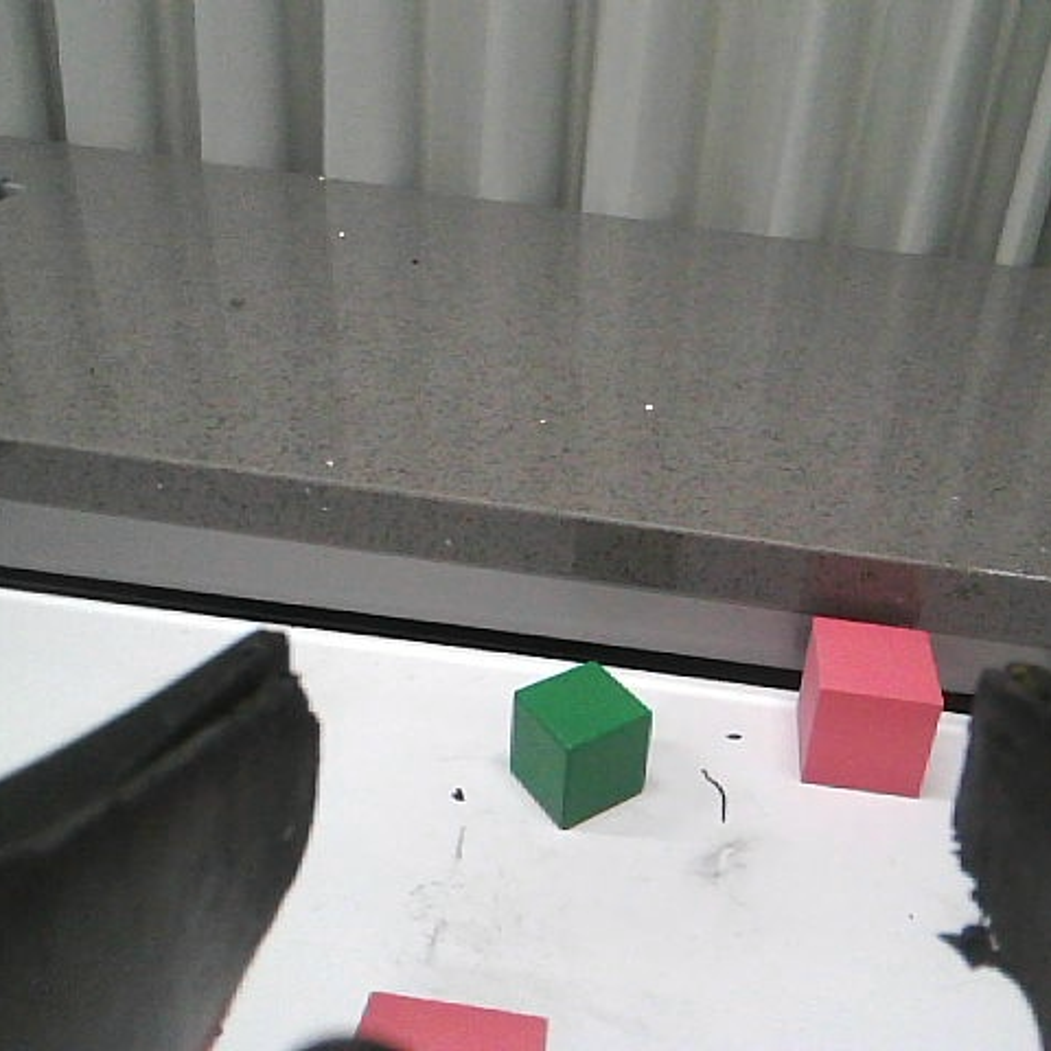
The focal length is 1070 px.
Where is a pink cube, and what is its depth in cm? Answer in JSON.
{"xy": [870, 684], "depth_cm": 52.1}
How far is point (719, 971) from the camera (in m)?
0.44
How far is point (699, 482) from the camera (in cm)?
61.7
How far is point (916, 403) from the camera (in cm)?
75.5
